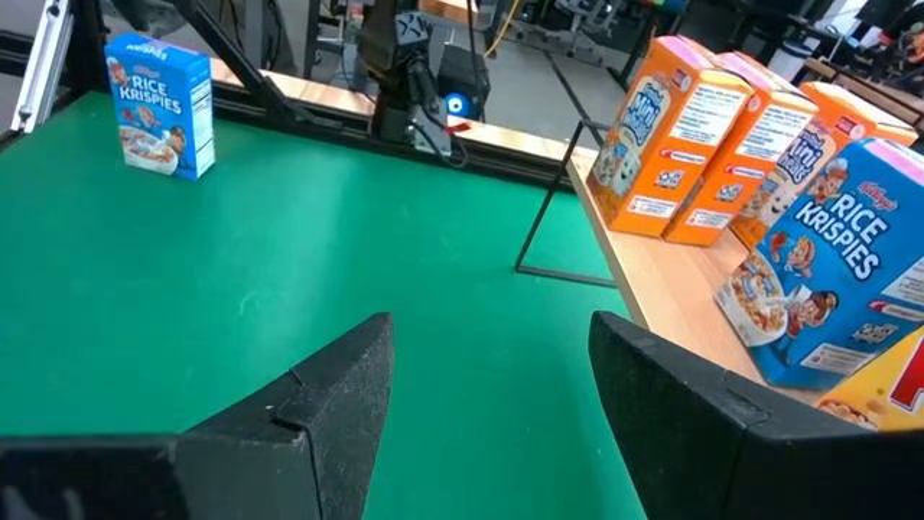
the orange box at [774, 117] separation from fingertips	286 mm.
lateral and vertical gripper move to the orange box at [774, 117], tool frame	Right: 187 mm, up: 36 mm.
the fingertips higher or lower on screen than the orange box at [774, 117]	Lower.
